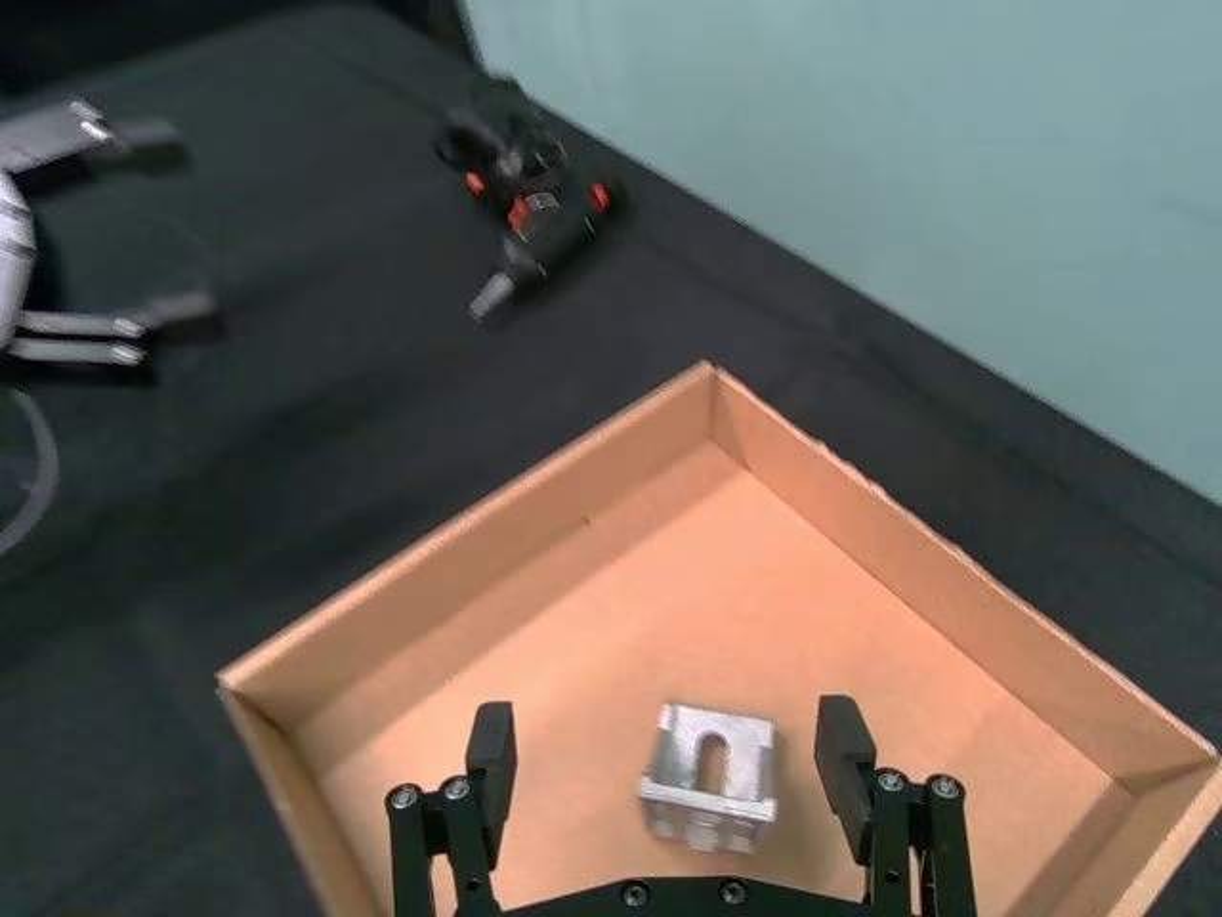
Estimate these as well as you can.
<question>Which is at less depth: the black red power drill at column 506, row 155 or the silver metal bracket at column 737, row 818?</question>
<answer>silver metal bracket</answer>
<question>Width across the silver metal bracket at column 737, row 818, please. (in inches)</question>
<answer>1.5</answer>
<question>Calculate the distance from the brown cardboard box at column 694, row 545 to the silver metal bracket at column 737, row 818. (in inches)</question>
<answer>4.4</answer>
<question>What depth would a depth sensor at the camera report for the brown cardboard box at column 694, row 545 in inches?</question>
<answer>11.3</answer>
